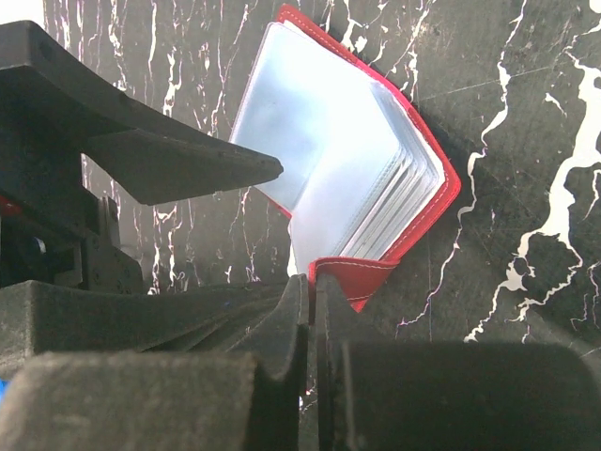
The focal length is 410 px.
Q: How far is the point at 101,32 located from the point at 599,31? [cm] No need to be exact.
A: Roughly 47 cm in a straight line.
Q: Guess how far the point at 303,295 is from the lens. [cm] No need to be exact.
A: It's about 12 cm away.
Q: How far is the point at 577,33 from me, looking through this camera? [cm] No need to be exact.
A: The camera is 14 cm from the point at 577,33.
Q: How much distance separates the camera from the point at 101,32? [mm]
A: Its depth is about 450 mm.
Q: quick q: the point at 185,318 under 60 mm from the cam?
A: No.
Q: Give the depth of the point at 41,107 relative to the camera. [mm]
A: Roughly 146 mm from the viewpoint.
